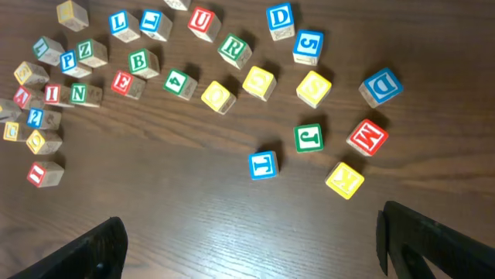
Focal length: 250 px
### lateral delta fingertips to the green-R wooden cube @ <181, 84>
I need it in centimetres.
9 centimetres left

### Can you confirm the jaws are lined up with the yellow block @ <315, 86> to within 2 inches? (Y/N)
N

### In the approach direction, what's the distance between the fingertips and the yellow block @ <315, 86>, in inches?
9 inches

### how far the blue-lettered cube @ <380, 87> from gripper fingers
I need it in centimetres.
25 centimetres

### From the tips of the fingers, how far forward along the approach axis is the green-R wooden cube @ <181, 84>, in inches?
10 inches

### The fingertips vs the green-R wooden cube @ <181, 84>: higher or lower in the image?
lower

